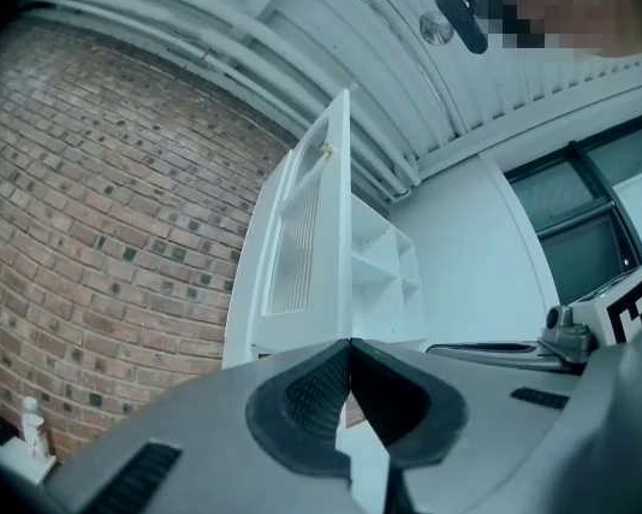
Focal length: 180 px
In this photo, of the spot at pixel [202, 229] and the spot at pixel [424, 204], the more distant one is the spot at pixel [424, 204].
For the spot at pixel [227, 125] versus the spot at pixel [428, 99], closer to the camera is the spot at pixel [227, 125].
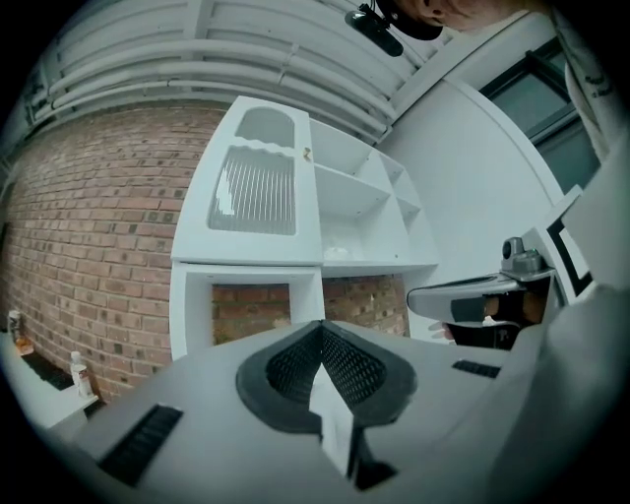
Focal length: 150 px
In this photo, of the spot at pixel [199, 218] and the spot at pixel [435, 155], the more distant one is the spot at pixel [435, 155].
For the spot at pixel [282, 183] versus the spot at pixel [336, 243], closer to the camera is the spot at pixel [282, 183].
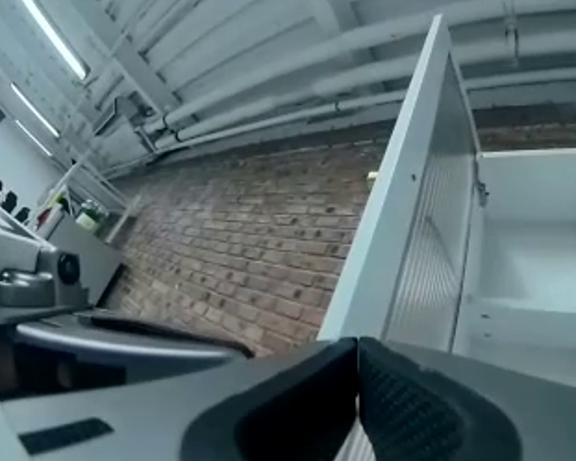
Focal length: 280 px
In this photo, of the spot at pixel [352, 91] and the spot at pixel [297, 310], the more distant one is the spot at pixel [352, 91].
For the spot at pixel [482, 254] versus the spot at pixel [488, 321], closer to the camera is the spot at pixel [488, 321].
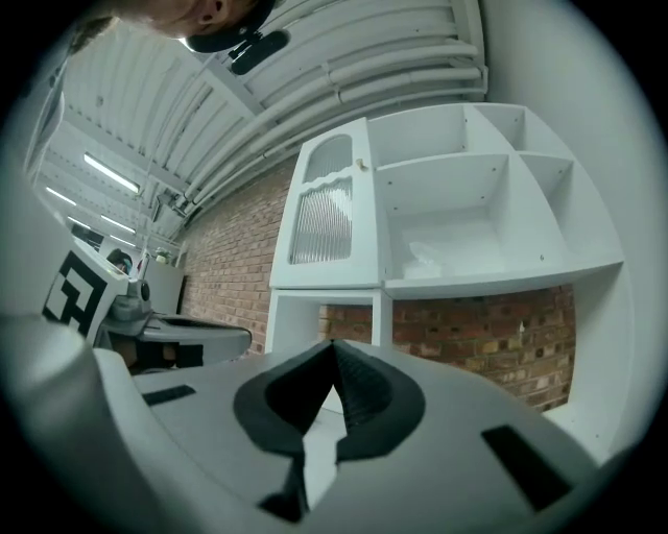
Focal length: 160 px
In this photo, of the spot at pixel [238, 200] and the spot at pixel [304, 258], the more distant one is the spot at pixel [238, 200].
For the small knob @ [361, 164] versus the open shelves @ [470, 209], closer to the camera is the small knob.
